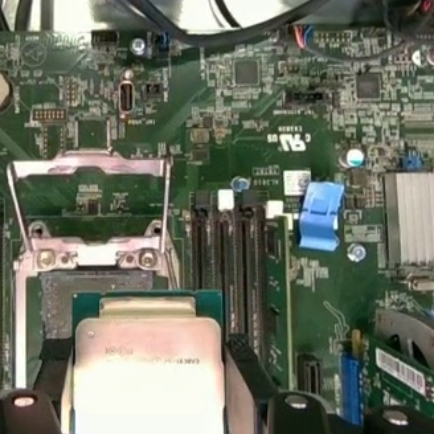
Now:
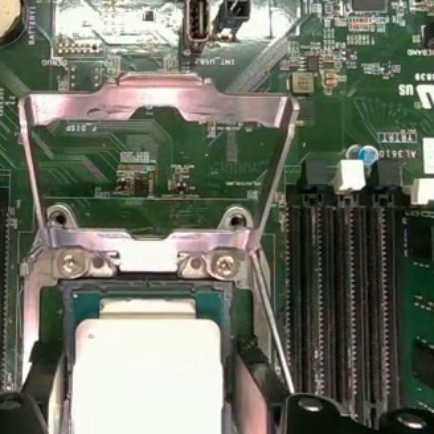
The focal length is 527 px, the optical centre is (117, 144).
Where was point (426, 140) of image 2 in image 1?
[286, 172]
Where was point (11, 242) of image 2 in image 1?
[6, 247]
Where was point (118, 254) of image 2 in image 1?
[77, 254]
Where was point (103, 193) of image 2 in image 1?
[67, 213]
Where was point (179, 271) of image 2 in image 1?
[118, 264]
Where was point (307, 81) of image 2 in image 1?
[204, 134]
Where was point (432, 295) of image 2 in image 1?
[276, 276]
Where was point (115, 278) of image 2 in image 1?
[76, 270]
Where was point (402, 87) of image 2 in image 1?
[270, 136]
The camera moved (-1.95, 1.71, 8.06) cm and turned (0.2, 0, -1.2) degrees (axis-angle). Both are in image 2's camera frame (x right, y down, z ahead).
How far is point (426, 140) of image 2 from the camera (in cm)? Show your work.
In image 1: (286, 172)
Lens distortion: small
Without the rotation = (286, 172) rotated by (-0.2, 0, 1.2) degrees = (285, 177)
Shift in x = 285 - 426 = -141 px
Pixels from centre = 285 - 117 = 168 px
Depth = (focal length * move right - pixels from centre * move ahead) / shift = (527 * (-1.95) - 168 * 8.06) / (-141) = (-1027.65 - 1354.08) / (-141) = -2381.73 / (-141) = 16.9 cm
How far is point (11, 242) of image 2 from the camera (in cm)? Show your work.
In image 1: (6, 247)
Lens distortion: small
Without the rotation = (6, 247) rotated by (-0.2, 0, 1.2) degrees = (4, 247)
Shift in x = 4 - 11 = -7 px, too small to triangulate
Estimated depth ≈ 16.3 cm
